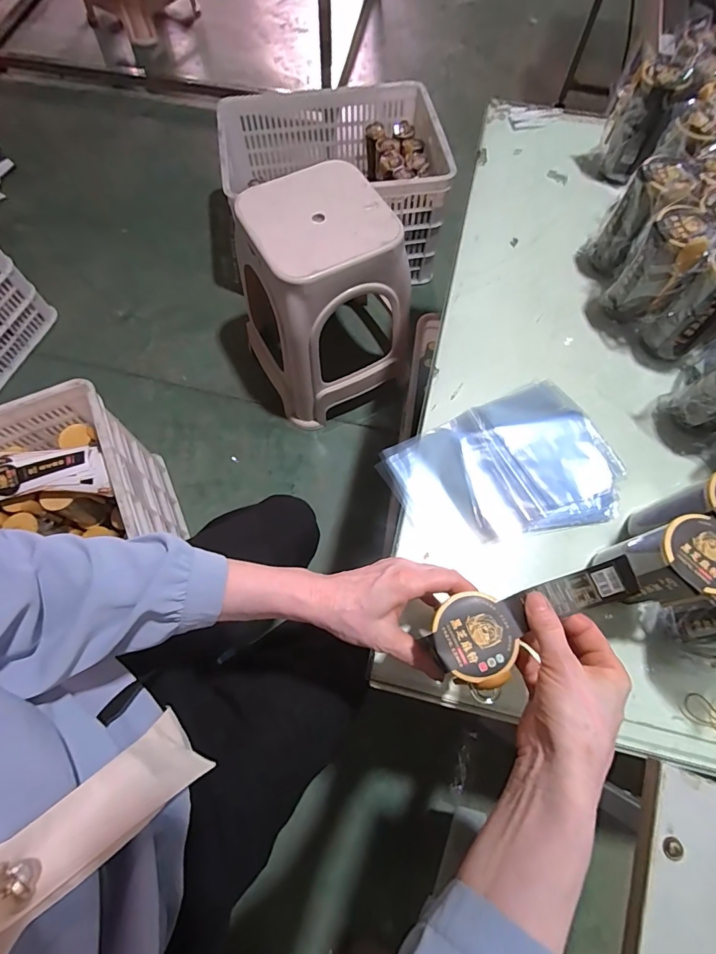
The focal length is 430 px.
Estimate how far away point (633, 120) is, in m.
0.63
